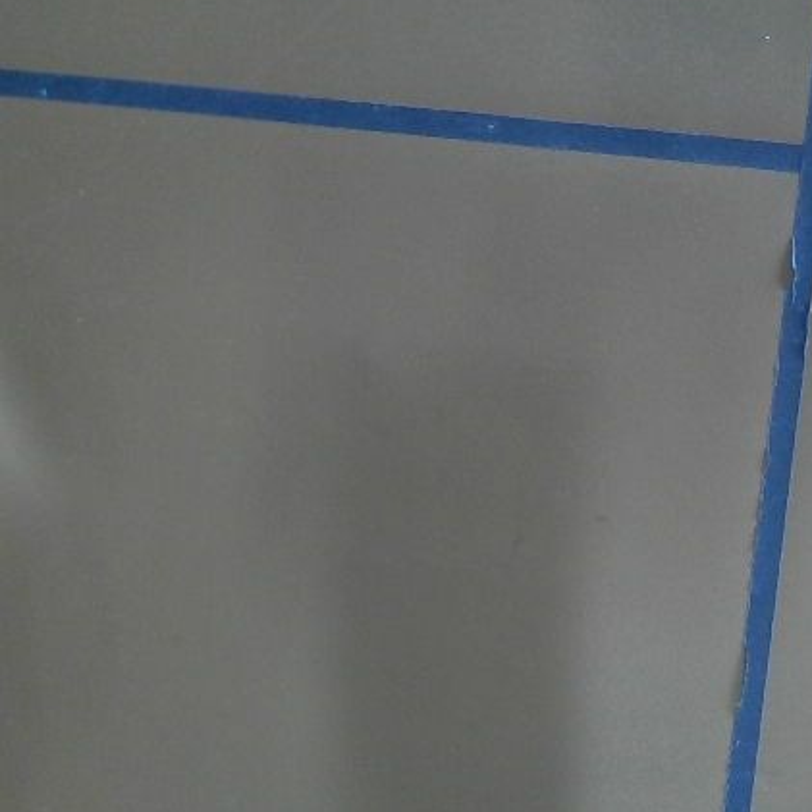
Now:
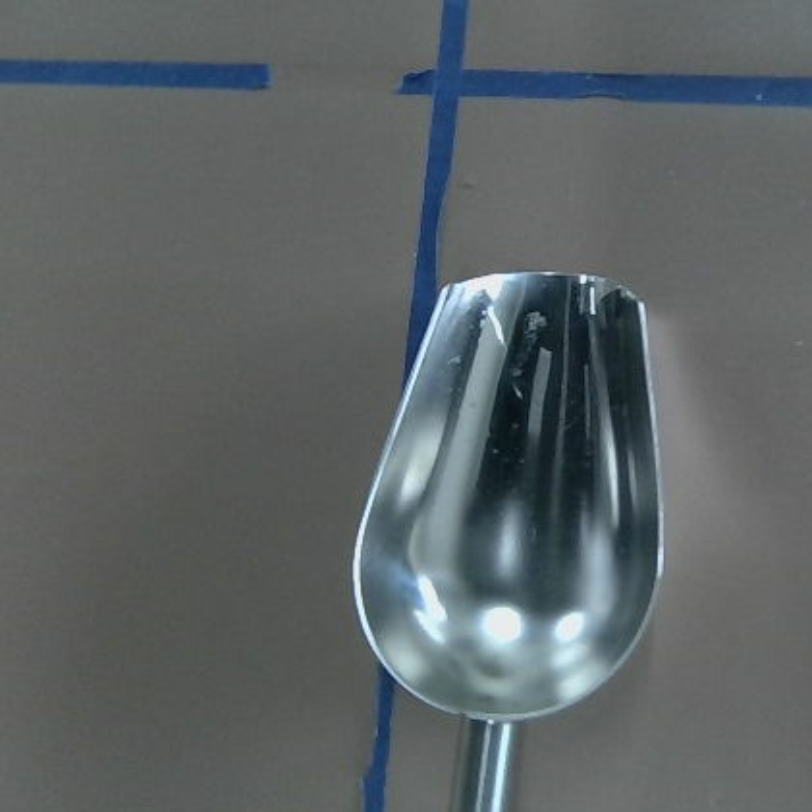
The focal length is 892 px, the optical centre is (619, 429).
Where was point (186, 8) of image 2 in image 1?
out of view
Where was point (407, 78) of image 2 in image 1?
out of view
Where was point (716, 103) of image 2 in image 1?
[11, 93]
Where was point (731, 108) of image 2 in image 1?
[25, 99]
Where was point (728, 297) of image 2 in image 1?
[21, 275]
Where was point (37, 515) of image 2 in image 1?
out of view
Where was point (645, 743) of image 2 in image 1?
out of view
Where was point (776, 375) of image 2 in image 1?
[64, 347]
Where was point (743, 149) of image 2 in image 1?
[35, 138]
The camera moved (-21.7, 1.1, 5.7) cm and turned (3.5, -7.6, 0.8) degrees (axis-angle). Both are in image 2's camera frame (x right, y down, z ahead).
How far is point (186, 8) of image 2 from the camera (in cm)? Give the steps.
Match in image 1: out of view, so can't triangulate
Estimated depth ≈ 34.8 cm
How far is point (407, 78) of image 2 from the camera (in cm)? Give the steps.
Match in image 1: out of view, so can't triangulate
Estimated depth ≈ 33.1 cm
